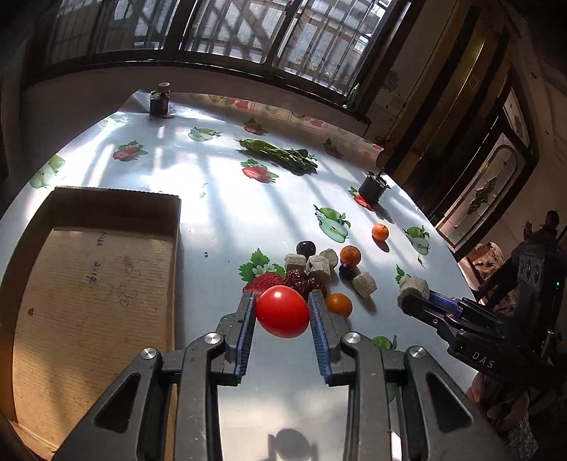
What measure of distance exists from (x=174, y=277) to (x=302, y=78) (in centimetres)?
142.0

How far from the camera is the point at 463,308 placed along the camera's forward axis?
17.0 cm

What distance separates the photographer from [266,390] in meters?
0.165

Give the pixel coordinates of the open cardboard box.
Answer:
(95, 284)

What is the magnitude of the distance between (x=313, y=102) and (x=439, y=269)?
1.179 m

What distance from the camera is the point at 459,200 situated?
195.9 cm

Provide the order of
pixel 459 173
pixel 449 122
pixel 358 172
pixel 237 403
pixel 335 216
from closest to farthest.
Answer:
pixel 237 403 < pixel 335 216 < pixel 358 172 < pixel 449 122 < pixel 459 173

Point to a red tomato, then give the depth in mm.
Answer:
(281, 311), 108 mm

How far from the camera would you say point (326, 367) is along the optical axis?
2.75 inches

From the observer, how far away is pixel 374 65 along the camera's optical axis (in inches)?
39.52

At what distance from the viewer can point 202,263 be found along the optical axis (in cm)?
23.5

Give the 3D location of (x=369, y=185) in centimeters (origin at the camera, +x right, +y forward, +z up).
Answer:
(21.5, 50.1, 13.2)

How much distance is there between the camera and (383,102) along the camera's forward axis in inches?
46.59

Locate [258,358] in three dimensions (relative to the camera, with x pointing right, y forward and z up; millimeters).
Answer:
(-23, 185, -114)

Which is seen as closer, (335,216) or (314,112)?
(335,216)

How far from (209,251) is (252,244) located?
0.058m

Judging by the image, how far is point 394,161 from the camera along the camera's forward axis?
54.08 inches

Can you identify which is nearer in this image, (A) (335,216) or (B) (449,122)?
(A) (335,216)

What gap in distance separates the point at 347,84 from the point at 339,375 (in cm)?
161.5
